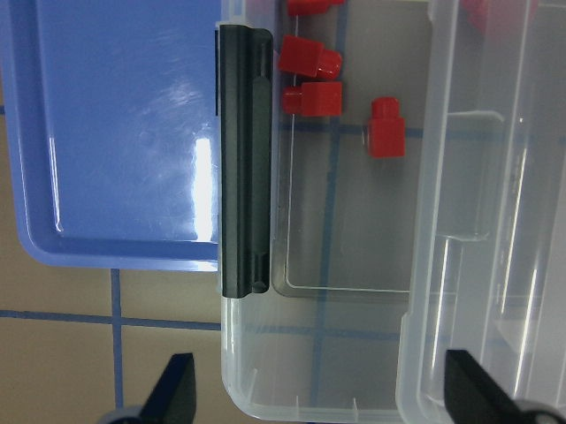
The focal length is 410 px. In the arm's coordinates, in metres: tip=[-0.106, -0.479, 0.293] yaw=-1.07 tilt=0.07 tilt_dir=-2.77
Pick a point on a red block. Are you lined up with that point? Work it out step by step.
Red block: at (303, 56)
Spot straight below the gripper: (300, 217)
Error right in the picture ≈ 0.004 m
Error up in the picture ≈ 0.160 m
Picture right, in the arm's axes = (cos(yaw), sin(yaw)) = (cos(-1.07), sin(-1.07)) = (0.480, -0.877)
Picture up, in the arm's axes = (-sin(yaw), cos(yaw)) = (0.877, 0.480)
Move = error right · picture right + error up · picture up = 0.004 · (0.480, -0.877) + 0.160 · (0.877, 0.480) = (0.142, 0.073) m
New position = tip + move = (-0.106, -0.479) + (0.142, 0.073) = (0.036, -0.406) m
Length of the move = √(0.142² + 0.073²) = 0.160 m
Lined up (within 0.02 m)? 0.160 ≥ 0.02, so no
